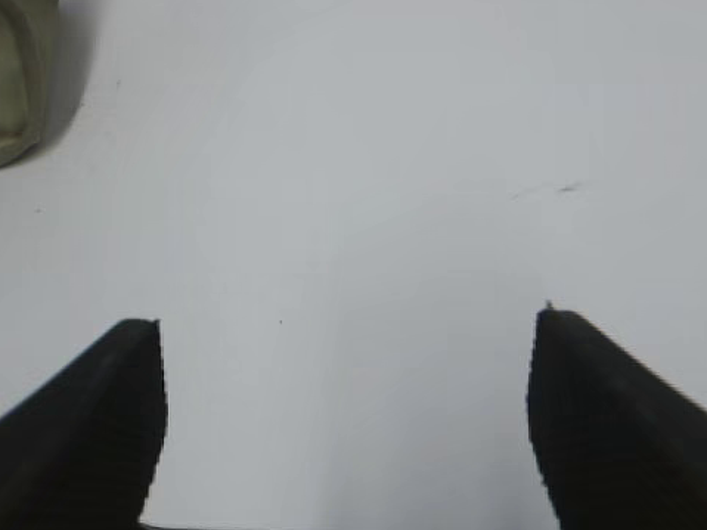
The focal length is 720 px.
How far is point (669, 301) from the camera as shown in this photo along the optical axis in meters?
0.348

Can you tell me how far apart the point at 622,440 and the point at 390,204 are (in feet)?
0.996

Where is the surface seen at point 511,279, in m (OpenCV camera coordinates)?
(0.078, 0.007, 0.359)

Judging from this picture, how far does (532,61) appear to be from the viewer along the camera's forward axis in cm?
43.6

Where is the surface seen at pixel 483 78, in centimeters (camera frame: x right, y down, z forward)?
(7.8, -11.2, 43.1)

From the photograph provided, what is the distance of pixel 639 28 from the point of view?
44.4 cm

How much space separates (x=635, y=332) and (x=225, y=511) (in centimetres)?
20.0

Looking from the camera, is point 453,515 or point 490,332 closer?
point 453,515

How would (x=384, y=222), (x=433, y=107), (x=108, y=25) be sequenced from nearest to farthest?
(x=384, y=222) < (x=433, y=107) < (x=108, y=25)

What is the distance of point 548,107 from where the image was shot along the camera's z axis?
416mm

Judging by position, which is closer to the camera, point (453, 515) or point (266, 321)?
point (453, 515)

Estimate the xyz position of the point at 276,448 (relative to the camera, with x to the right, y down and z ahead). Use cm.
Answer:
(-3.4, 8.0, 32.3)

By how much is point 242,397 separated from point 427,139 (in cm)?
17.7

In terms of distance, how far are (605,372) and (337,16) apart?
41.5 centimetres

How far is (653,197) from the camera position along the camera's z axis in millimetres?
380

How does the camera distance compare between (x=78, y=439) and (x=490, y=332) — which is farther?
(x=490, y=332)

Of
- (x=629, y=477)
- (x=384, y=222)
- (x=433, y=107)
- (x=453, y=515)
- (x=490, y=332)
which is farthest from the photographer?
(x=433, y=107)

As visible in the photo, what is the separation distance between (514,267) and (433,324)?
0.170ft

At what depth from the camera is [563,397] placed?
107 mm

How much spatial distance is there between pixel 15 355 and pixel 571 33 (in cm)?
36.5

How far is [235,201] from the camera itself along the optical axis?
395 millimetres

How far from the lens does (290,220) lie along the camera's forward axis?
386 mm

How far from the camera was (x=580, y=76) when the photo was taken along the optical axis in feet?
1.400
